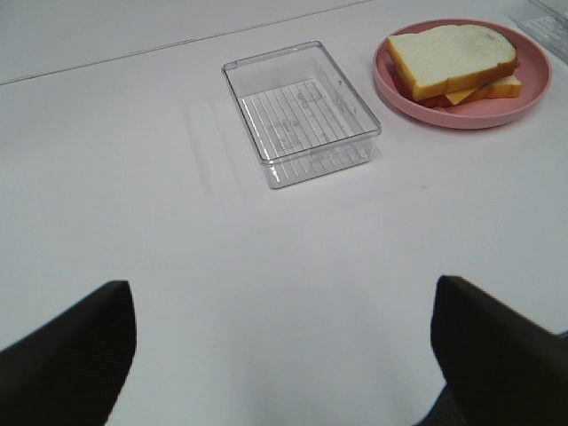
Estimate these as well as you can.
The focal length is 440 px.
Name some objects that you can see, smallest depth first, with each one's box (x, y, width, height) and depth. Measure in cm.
1. sandwich: [386, 24, 135, 82]; 52.0 cm
2. pink plate: [374, 19, 177, 110]; 54.6 cm

